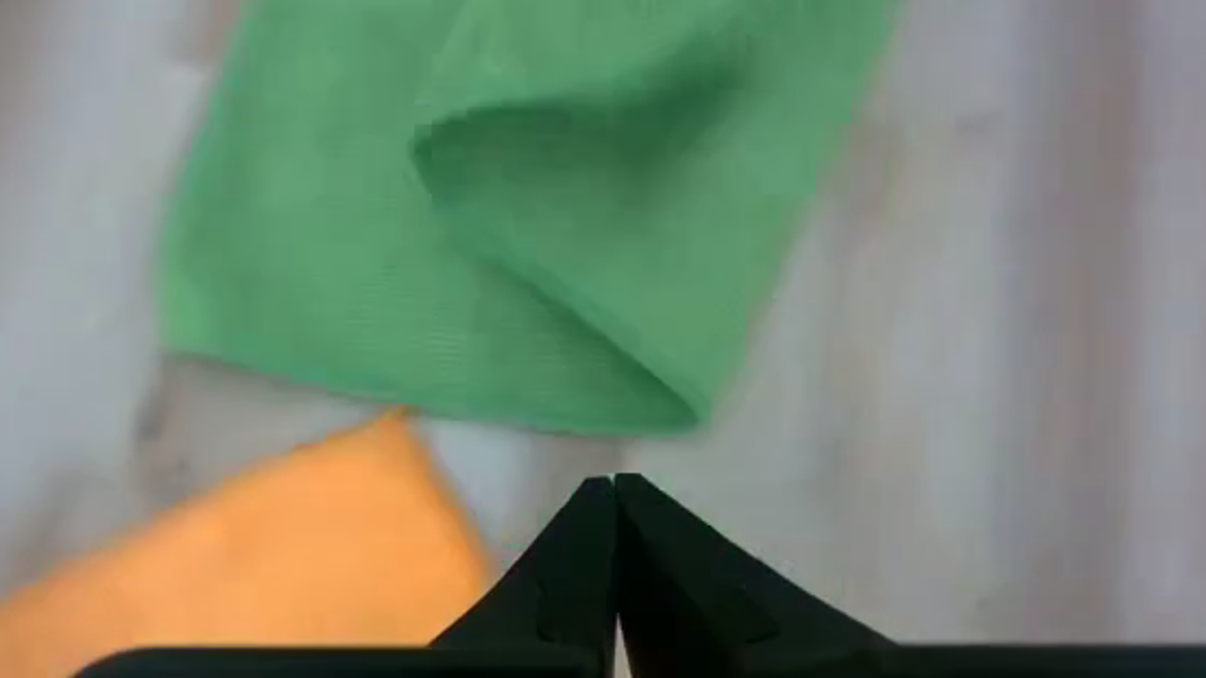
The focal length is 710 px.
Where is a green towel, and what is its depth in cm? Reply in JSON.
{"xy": [504, 166], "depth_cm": 20.1}
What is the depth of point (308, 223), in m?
0.201
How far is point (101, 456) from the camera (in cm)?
19.0
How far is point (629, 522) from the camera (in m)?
0.087
